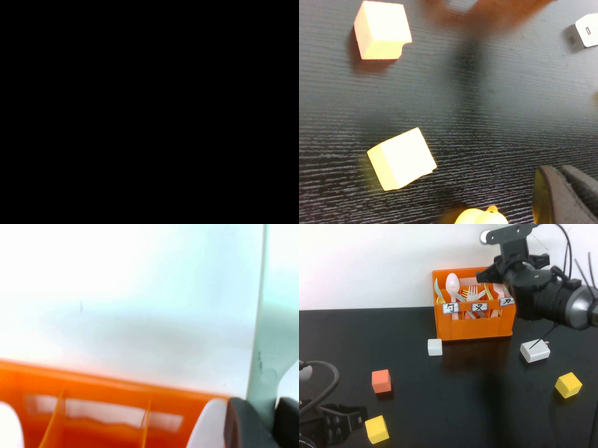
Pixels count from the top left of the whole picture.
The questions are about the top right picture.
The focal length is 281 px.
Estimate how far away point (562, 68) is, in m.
0.425
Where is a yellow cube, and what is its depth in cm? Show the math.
Location: (402, 158)
Edge pixels: (375, 172), (428, 148)
Size in pixels = sqrt((428 - 375)^2 + (172 - 148)^2) = 58 px
True size ≈ 4.8 cm
Depth = focal length * true size / size in pixels = 281 * 4.8 / 58 = 23.3 cm
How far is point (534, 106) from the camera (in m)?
0.367
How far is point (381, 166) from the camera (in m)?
0.224
